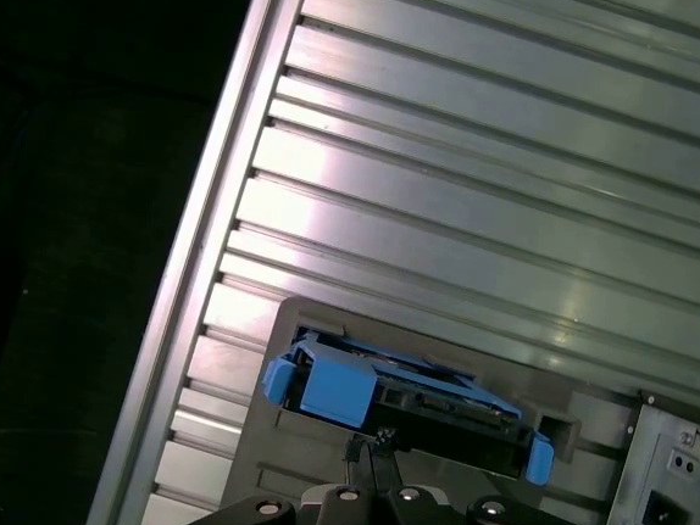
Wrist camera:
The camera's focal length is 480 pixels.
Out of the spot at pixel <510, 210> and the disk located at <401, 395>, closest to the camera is the disk located at <401, 395>.
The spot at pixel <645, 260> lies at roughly 36 centimeters from the camera.
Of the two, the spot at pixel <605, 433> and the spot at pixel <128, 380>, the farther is the spot at pixel <128, 380>.
